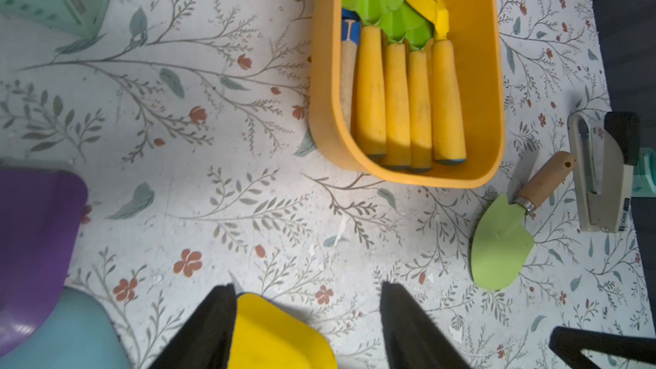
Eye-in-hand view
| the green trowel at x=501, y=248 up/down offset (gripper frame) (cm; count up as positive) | -13.1 |
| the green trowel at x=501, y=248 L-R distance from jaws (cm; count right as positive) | +20.9 |
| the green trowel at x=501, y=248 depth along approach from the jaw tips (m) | 0.145 |
